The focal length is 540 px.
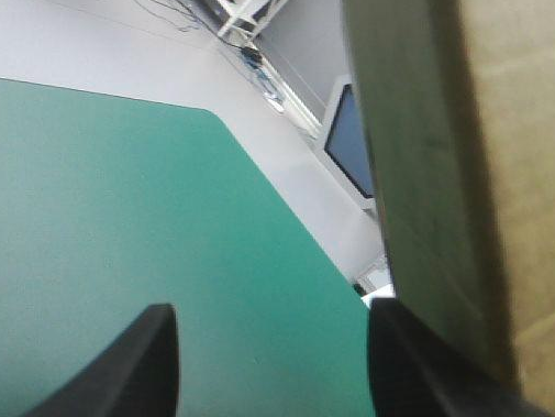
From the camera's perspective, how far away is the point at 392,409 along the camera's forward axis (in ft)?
0.337

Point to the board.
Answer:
[513, 157]

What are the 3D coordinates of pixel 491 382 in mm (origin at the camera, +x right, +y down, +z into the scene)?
(32, 26, 83)

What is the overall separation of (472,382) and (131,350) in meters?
0.055

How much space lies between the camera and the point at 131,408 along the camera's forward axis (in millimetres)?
87

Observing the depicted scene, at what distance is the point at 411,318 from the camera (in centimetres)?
10.4

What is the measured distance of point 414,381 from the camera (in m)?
0.089

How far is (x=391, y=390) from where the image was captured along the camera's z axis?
10.3 centimetres

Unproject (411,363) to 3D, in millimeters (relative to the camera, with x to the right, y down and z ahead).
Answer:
(22, 25, 91)

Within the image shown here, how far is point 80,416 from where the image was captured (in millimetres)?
76

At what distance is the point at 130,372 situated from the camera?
0.088m

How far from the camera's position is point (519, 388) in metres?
0.094
